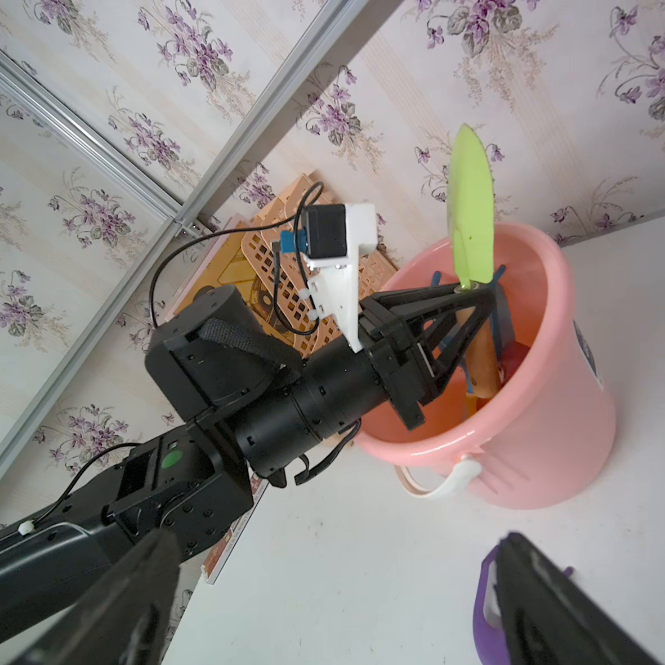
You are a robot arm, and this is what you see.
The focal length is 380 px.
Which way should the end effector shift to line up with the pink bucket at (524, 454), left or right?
Right
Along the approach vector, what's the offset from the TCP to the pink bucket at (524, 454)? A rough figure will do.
About 15 cm
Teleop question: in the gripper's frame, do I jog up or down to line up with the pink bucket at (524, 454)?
Down
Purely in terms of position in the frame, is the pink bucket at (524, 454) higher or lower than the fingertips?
Higher
